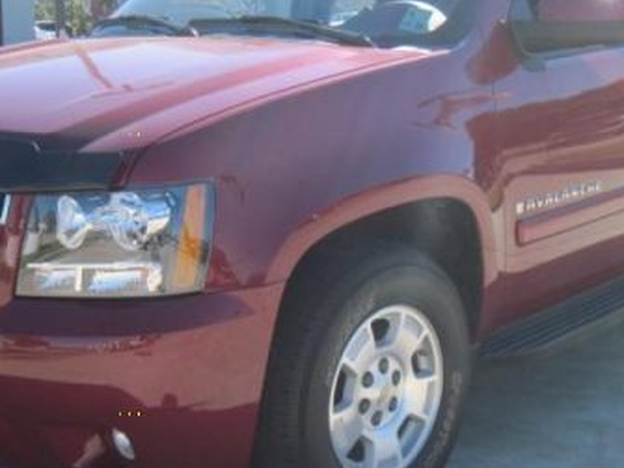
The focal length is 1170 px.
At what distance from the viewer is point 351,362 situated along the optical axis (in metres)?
3.30

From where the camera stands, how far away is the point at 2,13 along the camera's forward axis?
957 inches

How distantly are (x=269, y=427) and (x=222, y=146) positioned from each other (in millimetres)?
758

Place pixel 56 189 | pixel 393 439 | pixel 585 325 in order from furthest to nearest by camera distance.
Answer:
pixel 585 325
pixel 393 439
pixel 56 189

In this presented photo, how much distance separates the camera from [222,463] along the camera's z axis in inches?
119

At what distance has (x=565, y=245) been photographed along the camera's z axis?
4.09 m

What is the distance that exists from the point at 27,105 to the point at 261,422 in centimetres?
106

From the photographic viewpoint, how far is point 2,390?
2900 millimetres

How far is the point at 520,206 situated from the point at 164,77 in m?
1.24

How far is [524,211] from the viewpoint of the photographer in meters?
3.83

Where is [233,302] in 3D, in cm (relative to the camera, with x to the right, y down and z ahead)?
(-19, 17, 292)

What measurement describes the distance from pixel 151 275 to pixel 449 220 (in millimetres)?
1175

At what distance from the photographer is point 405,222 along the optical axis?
3.54m

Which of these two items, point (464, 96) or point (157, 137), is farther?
point (464, 96)

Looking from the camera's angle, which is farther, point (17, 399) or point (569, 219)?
point (569, 219)

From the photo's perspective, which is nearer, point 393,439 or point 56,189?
point 56,189

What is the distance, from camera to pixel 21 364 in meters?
2.86

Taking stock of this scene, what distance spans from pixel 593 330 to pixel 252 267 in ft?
5.53

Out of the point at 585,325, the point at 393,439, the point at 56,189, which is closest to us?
the point at 56,189

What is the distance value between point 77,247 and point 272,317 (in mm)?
522

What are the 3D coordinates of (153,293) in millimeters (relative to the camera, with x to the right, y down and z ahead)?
(-385, 145, 2873)

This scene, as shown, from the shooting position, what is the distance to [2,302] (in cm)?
293

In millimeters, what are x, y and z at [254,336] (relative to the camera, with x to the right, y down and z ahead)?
(-145, 257, 2965)
